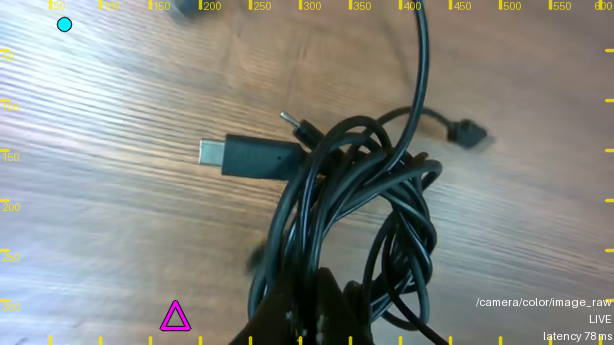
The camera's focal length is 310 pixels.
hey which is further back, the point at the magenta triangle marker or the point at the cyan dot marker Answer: I think the point at the magenta triangle marker.
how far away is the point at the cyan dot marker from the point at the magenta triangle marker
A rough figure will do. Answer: 16 cm
